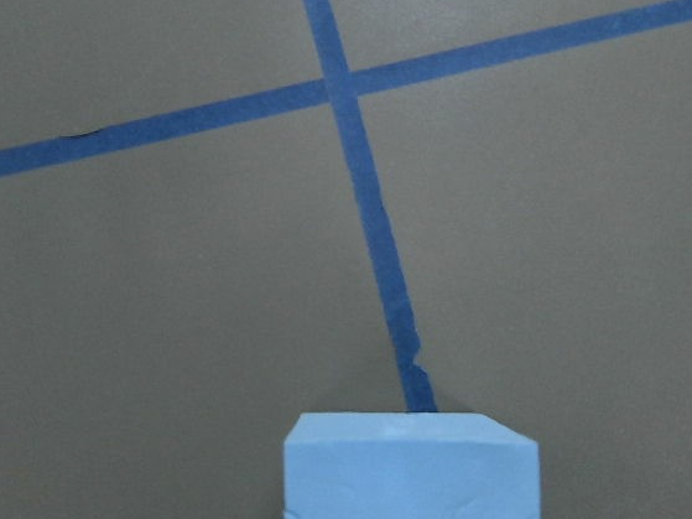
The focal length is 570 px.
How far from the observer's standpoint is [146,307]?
20.1 cm

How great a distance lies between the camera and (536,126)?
0.691 feet

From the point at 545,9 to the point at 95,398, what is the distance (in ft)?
0.715

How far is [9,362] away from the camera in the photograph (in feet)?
0.651

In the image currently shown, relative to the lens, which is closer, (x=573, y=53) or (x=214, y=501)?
(x=214, y=501)

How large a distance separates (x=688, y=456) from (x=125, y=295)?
20.1cm

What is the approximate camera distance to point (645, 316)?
20.0 cm

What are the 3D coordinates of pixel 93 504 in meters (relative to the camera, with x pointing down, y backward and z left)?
(0.081, -0.191, 0.083)

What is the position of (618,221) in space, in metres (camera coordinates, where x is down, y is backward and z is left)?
(-0.014, -0.205, -0.099)

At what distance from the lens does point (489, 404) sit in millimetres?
195

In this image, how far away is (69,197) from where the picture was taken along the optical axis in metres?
0.207

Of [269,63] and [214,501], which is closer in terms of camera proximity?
[214,501]

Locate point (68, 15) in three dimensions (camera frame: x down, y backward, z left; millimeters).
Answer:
(-93, -218, 106)

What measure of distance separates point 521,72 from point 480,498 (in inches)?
6.03

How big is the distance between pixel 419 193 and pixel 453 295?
3.9 centimetres

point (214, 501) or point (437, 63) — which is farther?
point (437, 63)

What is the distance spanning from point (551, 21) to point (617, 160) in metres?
0.060

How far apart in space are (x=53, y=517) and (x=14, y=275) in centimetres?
8.2

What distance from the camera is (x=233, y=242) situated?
0.204m

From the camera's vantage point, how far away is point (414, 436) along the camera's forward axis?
140mm

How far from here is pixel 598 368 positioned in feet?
0.646
